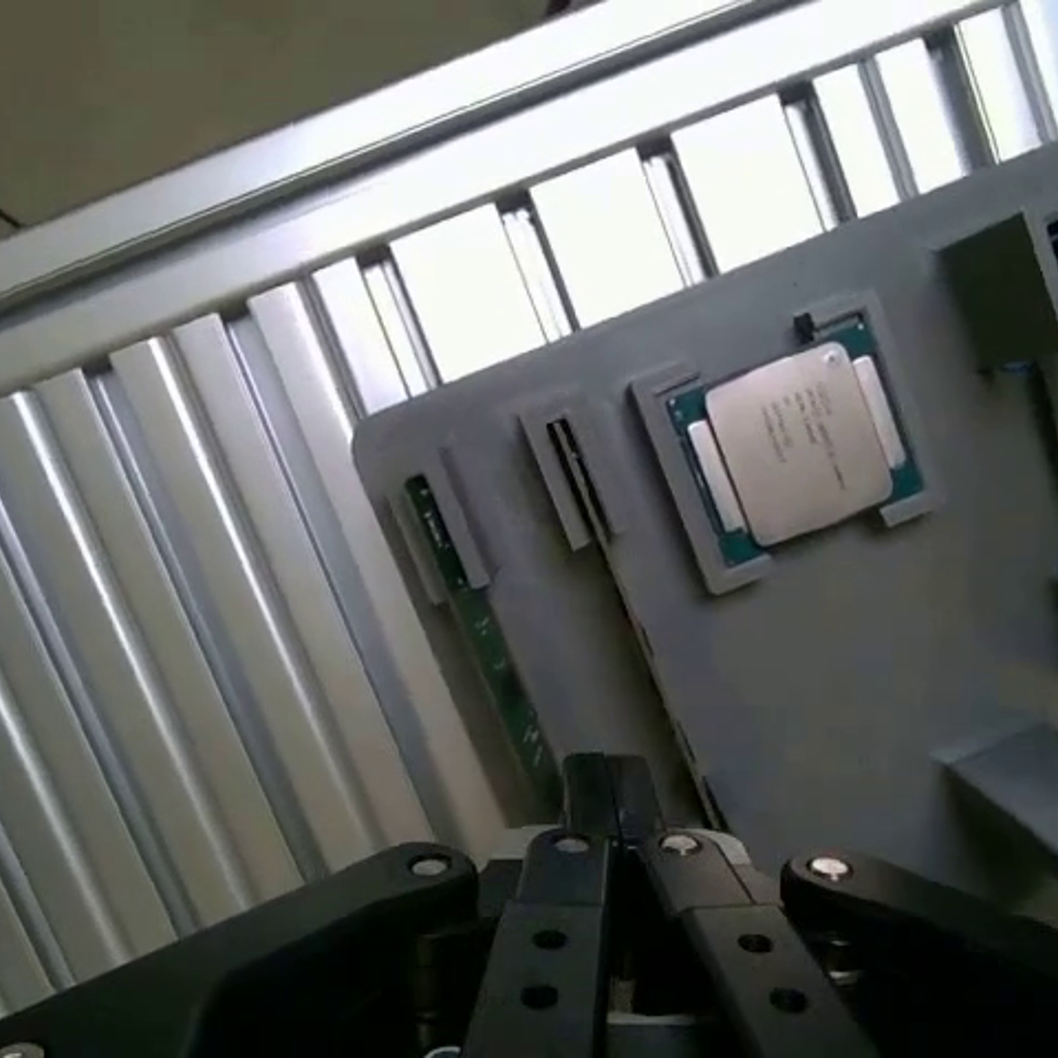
1. Edge to edge, how wide is the processor chip near (807, 461)?
a: 38 millimetres b: 23 millimetres
a
